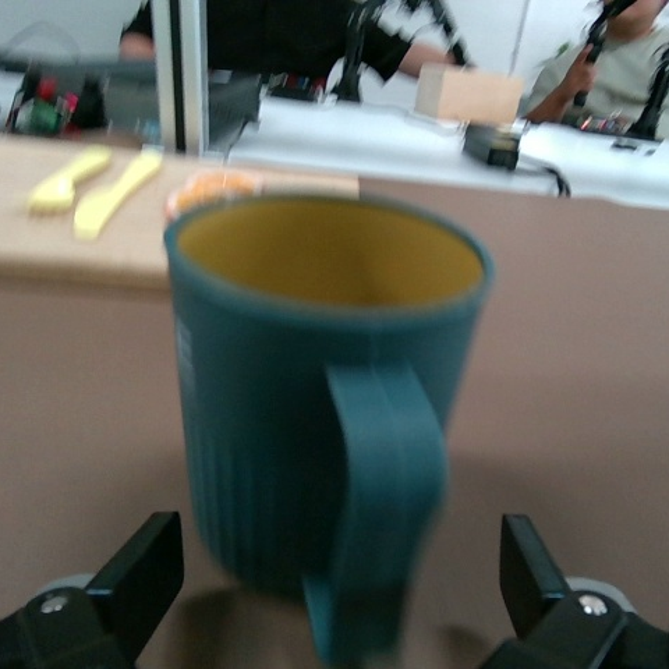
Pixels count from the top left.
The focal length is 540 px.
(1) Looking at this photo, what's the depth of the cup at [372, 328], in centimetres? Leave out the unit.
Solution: 10
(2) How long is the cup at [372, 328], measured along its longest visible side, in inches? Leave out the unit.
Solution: 4
